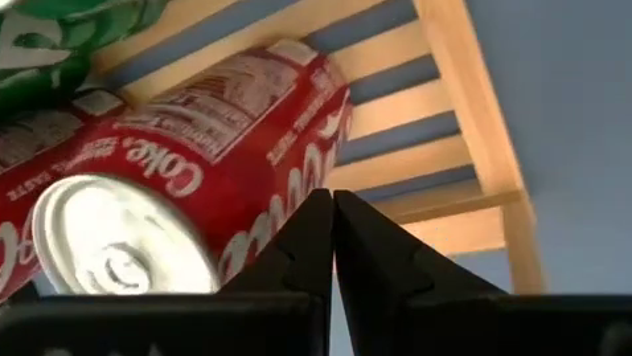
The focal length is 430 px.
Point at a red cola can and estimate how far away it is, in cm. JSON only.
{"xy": [195, 171], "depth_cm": 11.2}
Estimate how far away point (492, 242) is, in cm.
17.7
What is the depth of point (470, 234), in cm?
18.1
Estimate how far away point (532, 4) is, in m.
0.164
